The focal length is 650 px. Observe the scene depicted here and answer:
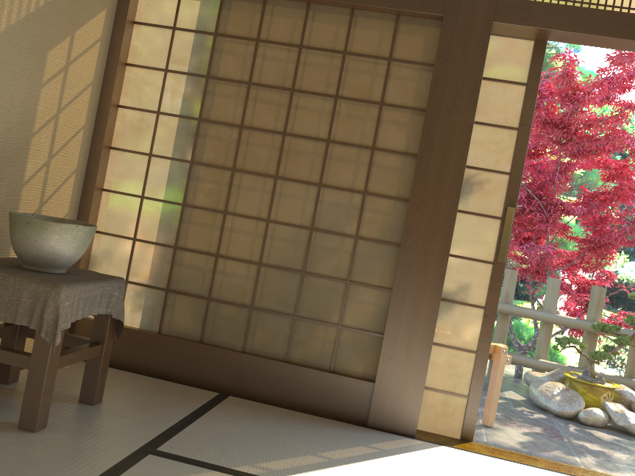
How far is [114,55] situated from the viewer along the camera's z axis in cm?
377

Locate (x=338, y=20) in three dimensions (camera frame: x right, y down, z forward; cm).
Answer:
(12, -122, 362)

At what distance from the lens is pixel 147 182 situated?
150 inches

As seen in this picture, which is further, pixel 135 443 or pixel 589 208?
pixel 589 208

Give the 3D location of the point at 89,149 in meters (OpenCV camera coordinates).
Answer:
(-1.31, -0.51, 3.79)

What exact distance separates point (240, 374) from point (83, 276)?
1.14m

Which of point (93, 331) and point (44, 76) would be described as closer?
point (93, 331)

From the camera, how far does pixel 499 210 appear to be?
3561mm

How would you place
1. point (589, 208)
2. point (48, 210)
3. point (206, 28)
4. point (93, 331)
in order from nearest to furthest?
point (93, 331), point (48, 210), point (206, 28), point (589, 208)

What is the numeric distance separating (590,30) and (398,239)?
1.47 metres

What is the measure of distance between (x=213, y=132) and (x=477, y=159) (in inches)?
59.2

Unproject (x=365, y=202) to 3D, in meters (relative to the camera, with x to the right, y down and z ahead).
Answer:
(0.26, -0.19, 3.59)

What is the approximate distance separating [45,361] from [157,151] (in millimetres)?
1569

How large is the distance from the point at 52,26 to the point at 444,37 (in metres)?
1.99

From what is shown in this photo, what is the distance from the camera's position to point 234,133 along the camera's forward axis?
12.2ft

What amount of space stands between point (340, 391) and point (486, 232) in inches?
46.4

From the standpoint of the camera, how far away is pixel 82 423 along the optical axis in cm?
279

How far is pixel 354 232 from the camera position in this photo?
3598 millimetres

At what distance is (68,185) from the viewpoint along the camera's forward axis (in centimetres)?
365

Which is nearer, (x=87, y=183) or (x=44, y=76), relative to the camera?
(x=44, y=76)

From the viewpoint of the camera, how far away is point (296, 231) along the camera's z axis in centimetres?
366

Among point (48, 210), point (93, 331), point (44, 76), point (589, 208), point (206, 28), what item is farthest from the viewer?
point (589, 208)

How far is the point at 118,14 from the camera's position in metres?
3.77
